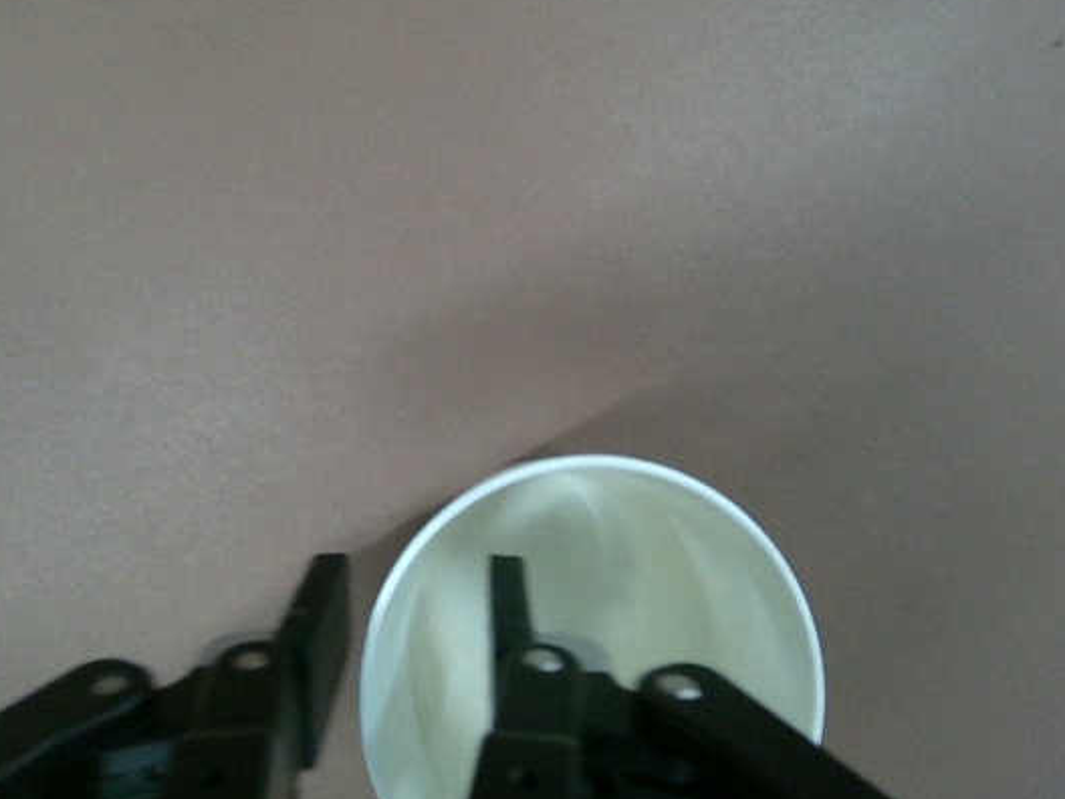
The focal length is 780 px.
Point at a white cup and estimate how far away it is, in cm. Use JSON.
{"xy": [652, 572], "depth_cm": 20.2}
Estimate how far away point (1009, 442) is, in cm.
21.6
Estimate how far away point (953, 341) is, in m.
0.217
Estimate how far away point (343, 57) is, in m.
0.216
